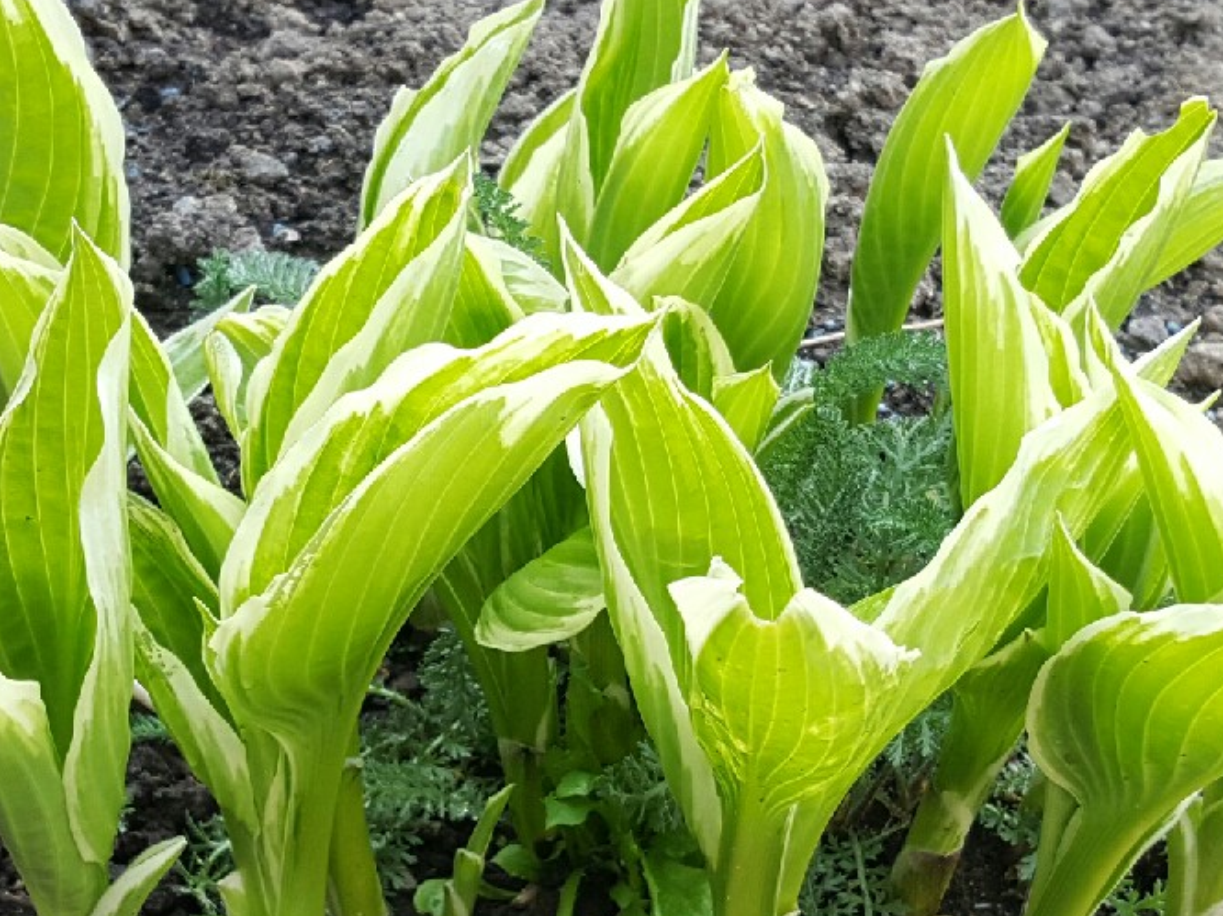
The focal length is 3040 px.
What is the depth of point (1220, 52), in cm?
126.6
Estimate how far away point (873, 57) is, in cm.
120.4
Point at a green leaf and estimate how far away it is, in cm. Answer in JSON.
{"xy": [63, 544], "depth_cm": 68.6}
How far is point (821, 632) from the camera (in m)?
0.622
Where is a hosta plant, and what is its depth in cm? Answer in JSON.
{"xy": [46, 648], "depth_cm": 70.2}
